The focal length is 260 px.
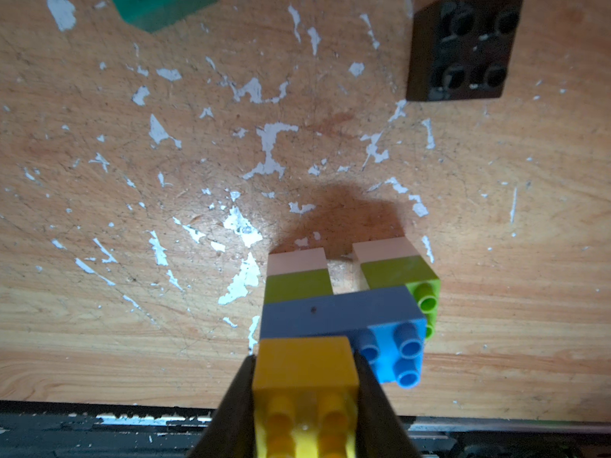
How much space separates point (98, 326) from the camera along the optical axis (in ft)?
0.525

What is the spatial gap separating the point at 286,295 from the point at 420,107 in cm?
10.3

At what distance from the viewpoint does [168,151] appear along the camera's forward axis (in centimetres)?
12.1

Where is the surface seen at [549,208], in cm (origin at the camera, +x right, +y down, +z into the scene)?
(14.0, -1.1, 14.9)

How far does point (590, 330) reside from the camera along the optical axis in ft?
0.638

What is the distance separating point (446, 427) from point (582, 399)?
118mm

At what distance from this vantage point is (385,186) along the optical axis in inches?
5.37

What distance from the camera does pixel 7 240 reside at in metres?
0.133

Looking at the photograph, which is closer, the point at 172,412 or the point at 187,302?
the point at 187,302

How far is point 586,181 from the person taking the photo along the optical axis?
0.472 ft

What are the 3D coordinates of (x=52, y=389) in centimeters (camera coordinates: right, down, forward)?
(-17.5, 10.4, 17.9)

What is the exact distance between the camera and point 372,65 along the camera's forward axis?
113mm

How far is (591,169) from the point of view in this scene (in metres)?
0.141

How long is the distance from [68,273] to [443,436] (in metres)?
0.319

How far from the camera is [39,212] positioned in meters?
0.128

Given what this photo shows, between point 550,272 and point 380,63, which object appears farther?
point 550,272

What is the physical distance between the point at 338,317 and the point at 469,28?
11.2cm

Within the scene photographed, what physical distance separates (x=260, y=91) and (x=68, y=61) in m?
0.079

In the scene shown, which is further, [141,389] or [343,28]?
[141,389]

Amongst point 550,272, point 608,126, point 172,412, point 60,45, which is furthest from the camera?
point 172,412

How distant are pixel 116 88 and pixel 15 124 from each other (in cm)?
4.9

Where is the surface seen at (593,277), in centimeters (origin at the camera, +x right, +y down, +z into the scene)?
(19.0, 3.0, 17.3)

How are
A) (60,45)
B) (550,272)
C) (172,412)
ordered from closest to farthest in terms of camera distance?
(60,45) → (550,272) → (172,412)
